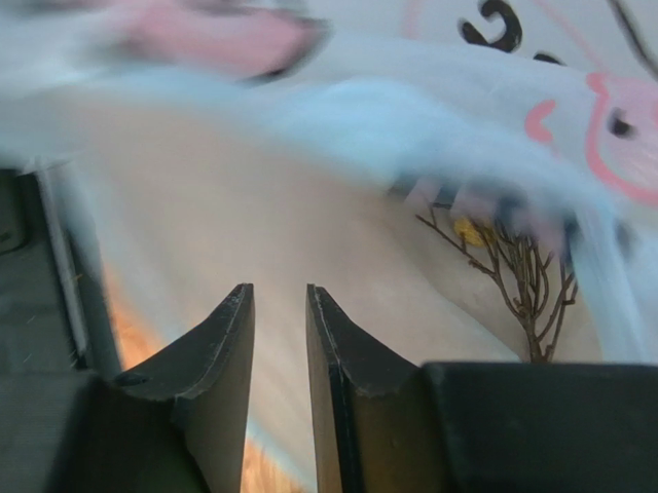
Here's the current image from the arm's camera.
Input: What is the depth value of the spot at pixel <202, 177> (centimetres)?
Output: The camera is 29.0 cm from the spot at pixel <202, 177>.
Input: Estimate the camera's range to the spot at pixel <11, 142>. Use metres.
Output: I'd say 0.305 m.
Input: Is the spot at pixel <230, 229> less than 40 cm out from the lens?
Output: Yes
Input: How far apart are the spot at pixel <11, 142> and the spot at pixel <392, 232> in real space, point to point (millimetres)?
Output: Estimated: 285 mm.
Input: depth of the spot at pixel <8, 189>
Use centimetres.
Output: Close to 30.5 cm.
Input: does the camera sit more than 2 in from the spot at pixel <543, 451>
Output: No
